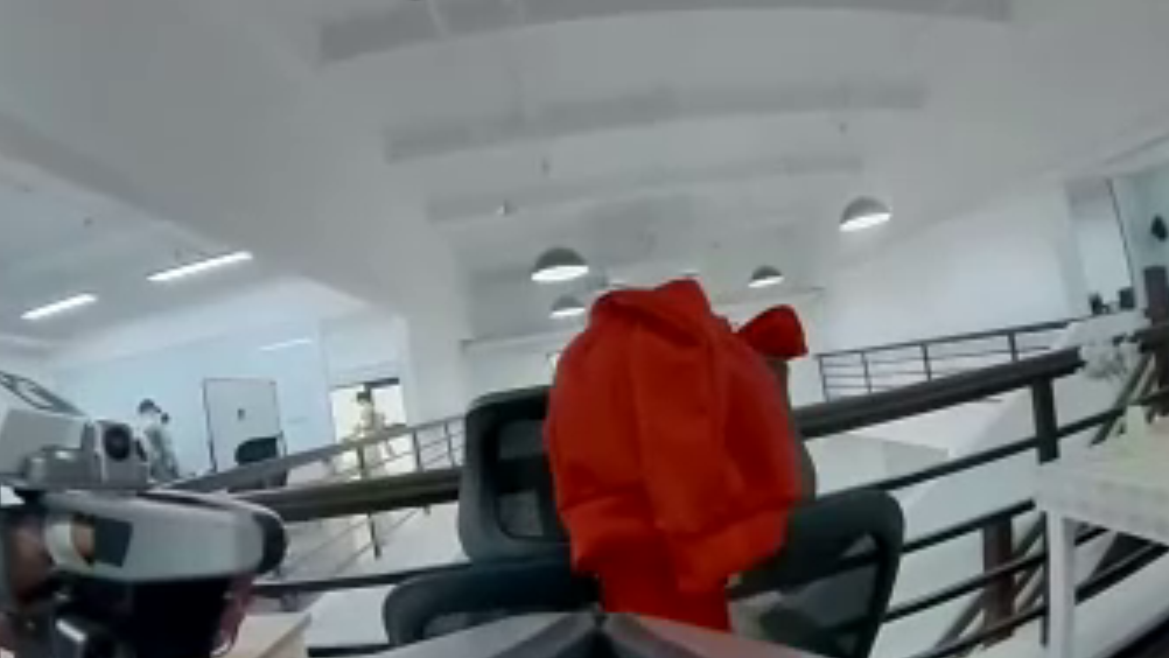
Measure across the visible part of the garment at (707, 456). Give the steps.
True size ≈ 18.0 cm
Opposite edges: (547, 426), (802, 474)
Size in pixels = √((802 - 547)² + (474 - 426)²) = 259 px
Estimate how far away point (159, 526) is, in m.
0.152
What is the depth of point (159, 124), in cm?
181.7
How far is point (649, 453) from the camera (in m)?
0.311
